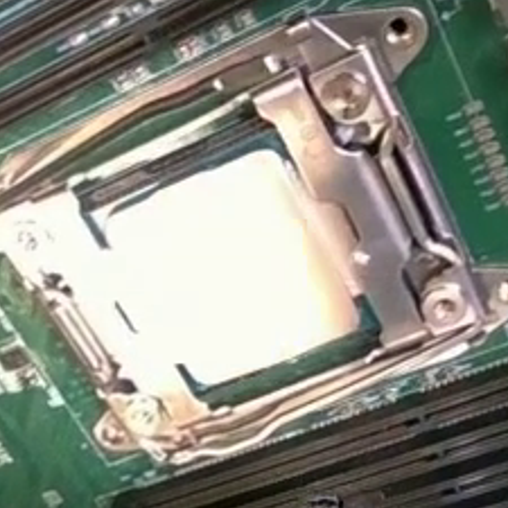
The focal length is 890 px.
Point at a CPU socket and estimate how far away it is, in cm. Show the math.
Position in the image: (238, 244)
Edge pixels: (169, 77), (315, 413)
Span in pixels = √((315 − 169)² + (413 − 77)²) = 366 px
True span ≈ 7.6 cm
Depth = focal length × true span / span in pixels = 890 × 7.6 / 366 = 18.5 cm
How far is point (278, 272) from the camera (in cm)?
17.3
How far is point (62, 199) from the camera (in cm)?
17.3
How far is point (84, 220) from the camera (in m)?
0.174
